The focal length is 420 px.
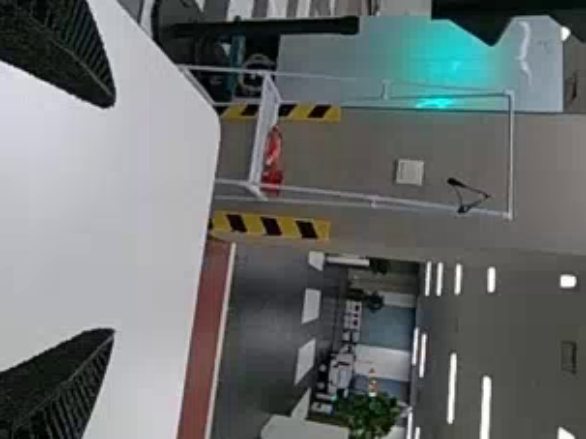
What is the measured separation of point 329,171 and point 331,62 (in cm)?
64.9

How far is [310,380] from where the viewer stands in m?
7.843

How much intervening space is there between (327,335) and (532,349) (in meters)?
6.041

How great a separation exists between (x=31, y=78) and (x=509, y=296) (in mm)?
5856

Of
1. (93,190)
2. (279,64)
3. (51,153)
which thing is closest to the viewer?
(51,153)

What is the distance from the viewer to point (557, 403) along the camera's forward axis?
369.7cm

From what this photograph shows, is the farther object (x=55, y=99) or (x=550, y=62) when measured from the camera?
(x=550, y=62)

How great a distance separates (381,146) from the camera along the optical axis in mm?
2132

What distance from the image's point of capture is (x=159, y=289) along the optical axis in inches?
18.17

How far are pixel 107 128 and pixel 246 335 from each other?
368.8 centimetres

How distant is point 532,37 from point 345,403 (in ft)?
26.565

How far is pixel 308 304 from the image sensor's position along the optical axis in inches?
276.83

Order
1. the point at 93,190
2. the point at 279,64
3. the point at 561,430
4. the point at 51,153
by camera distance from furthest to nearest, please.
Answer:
the point at 561,430
the point at 279,64
the point at 93,190
the point at 51,153

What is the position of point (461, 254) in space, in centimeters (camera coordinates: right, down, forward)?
(87.2, 18.0, 218.9)

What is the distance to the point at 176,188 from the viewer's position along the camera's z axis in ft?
1.581

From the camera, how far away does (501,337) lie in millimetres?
5435

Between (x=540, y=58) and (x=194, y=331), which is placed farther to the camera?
(x=194, y=331)

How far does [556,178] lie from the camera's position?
1944mm

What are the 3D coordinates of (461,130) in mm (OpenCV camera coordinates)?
(829, -440, 2074)

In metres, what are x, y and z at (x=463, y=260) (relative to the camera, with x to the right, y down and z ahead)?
(0.980, 0.234, 2.432)

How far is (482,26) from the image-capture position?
5.391 ft

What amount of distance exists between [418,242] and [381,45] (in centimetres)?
111.1

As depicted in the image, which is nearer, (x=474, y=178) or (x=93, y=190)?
(x=93, y=190)
